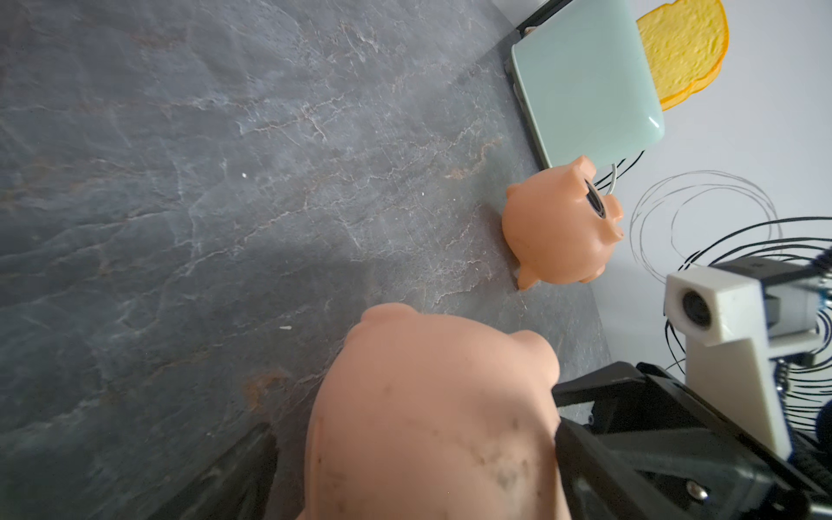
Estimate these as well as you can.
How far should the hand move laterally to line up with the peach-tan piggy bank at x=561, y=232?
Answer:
140 millimeters to the right.
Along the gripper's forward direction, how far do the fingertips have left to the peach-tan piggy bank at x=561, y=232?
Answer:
194 millimeters.
